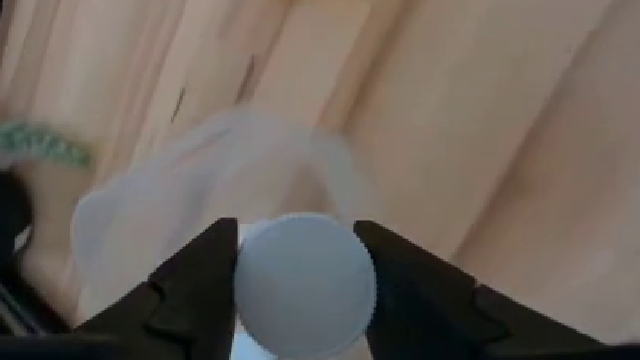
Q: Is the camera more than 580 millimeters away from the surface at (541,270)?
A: No.
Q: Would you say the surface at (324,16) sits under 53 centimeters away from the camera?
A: Yes.
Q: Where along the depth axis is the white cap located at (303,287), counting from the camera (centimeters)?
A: About 9.4 centimeters.
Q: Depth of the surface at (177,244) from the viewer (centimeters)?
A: About 32.7 centimeters.
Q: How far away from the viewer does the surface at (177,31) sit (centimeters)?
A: About 30.8 centimeters.
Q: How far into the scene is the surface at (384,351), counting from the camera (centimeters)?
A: About 9.0 centimeters.
